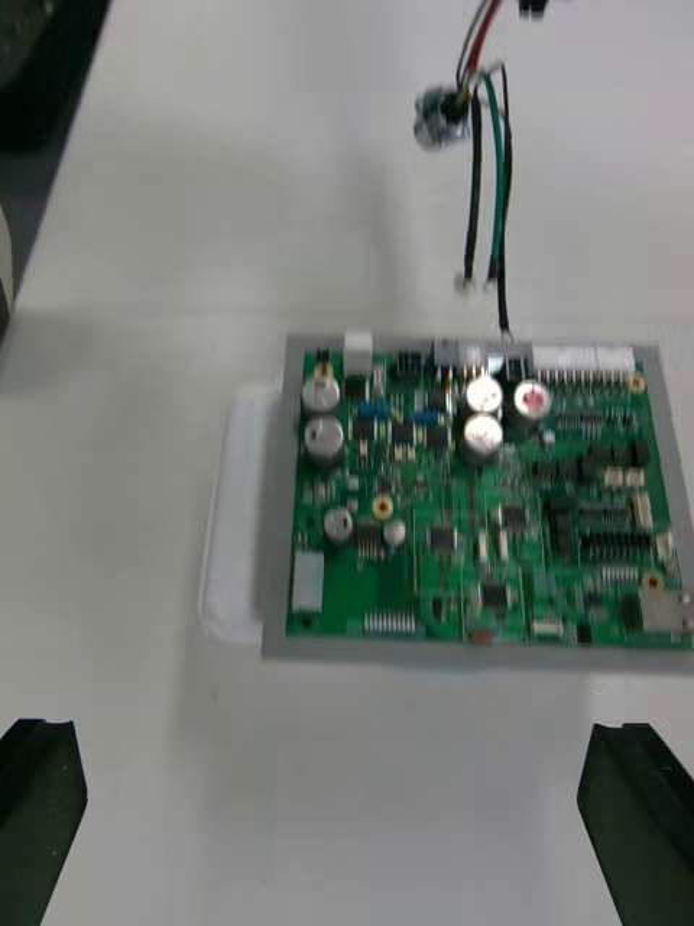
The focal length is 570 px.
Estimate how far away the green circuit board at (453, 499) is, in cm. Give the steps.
Physical span ~ 17.0 cm
Edge pixels: (295, 494), (666, 506)
Span in pixels = sqrt((666 - 295)**2 + (506 - 494)**2) = 371 px
Depth = focal length * physical span / span in pixels = 570 * 17.0 / 371 = 26.1 cm
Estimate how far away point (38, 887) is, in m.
0.082
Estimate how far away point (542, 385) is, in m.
0.278
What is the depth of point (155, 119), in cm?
57.2
